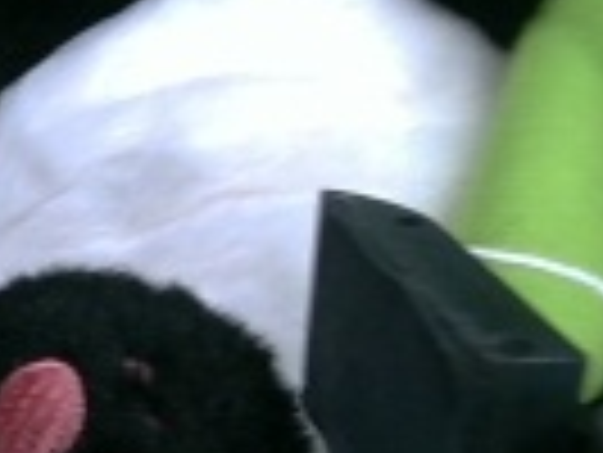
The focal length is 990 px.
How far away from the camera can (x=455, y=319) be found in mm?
79

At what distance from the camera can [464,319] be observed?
0.261 feet

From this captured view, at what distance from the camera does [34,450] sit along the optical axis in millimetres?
91

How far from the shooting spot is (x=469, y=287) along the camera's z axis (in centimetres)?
8.6
